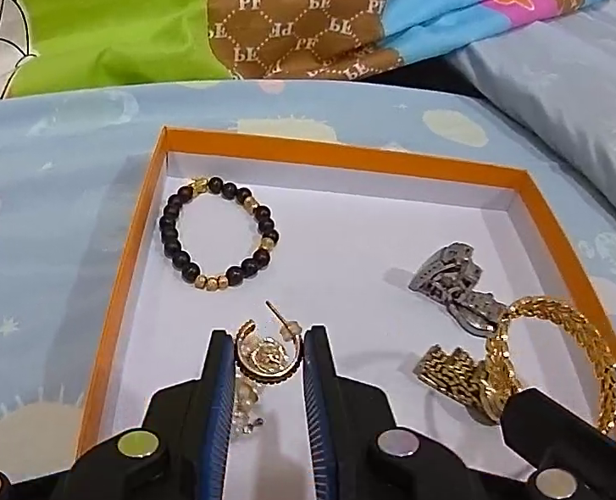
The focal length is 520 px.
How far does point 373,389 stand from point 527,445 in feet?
0.206

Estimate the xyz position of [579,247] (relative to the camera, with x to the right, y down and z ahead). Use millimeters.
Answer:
(169, 1, 292)

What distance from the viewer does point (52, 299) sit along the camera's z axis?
19.9 cm

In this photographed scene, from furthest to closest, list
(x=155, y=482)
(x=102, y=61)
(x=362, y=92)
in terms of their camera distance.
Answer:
(x=362, y=92) → (x=102, y=61) → (x=155, y=482)

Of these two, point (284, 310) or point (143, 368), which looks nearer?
point (143, 368)

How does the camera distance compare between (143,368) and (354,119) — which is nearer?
(143,368)

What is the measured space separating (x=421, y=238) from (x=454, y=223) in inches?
1.10

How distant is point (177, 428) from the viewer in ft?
0.277

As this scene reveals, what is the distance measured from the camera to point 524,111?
1.233 ft

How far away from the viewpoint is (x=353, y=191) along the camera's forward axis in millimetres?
284

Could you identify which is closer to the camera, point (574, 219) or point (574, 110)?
point (574, 219)

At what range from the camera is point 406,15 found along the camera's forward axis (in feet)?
1.286

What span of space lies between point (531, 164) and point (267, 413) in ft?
0.889

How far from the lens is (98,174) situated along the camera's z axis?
0.840 ft

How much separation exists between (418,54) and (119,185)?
10.58 inches

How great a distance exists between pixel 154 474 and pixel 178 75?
0.984 ft

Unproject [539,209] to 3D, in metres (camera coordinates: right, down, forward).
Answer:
(0.129, -0.020, 0.268)

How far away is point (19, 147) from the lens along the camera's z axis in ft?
0.835

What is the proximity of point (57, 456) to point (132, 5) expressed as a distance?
0.297 metres

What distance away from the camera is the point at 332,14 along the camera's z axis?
0.365m

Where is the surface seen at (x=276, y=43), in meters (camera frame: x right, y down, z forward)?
(-0.022, -0.151, 0.360)

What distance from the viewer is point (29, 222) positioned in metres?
0.223

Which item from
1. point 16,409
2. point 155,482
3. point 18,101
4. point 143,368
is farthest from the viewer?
point 18,101
